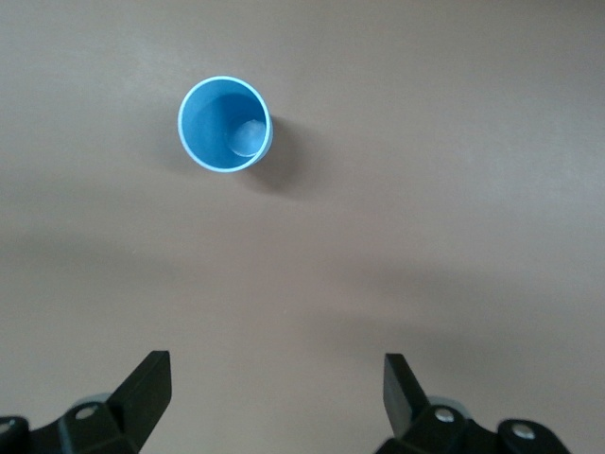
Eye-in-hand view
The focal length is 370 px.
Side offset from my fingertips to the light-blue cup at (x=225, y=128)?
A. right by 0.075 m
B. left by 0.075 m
B.
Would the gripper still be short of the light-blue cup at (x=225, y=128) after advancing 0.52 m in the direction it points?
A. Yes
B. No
B.
